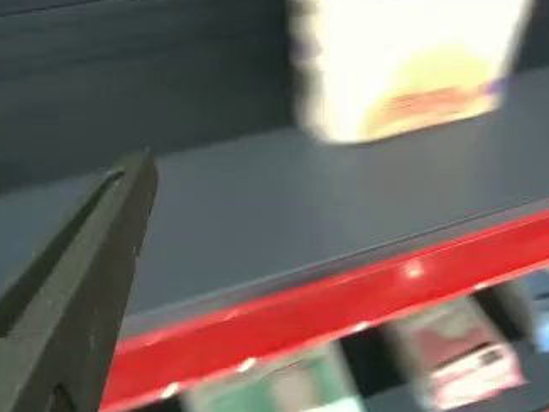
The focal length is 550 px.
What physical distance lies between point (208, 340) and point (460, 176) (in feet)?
0.656

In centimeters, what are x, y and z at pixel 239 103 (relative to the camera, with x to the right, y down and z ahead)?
(-2.9, -8.7, 47.6)

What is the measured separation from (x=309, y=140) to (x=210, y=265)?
4.91 inches

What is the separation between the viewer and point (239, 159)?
42.5 centimetres

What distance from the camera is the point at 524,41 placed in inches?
19.71

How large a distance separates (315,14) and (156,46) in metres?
0.258

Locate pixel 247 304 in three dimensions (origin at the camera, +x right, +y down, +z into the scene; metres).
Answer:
(-0.015, 0.060, 0.347)

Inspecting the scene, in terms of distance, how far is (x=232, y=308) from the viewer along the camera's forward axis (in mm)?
347

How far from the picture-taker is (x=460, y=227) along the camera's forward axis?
0.352m

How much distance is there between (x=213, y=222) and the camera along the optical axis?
15.42 inches

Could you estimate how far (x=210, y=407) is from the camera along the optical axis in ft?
2.127

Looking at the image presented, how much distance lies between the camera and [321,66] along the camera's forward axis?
36.4cm

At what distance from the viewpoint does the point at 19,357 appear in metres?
0.082

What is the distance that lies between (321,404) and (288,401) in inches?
1.56

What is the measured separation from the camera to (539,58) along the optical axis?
478 millimetres

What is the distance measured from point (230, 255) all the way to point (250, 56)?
0.764 feet

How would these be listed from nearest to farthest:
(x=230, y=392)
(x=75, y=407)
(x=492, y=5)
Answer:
1. (x=75, y=407)
2. (x=492, y=5)
3. (x=230, y=392)

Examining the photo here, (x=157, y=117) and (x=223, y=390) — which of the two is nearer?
(x=157, y=117)

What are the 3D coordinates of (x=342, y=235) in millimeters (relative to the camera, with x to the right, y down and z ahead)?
(45, 19, 364)

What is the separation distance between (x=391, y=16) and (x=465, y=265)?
16.6 cm

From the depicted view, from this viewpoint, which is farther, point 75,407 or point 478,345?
point 478,345

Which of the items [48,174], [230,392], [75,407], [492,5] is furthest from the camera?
[230,392]

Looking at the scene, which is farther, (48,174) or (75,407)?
(48,174)
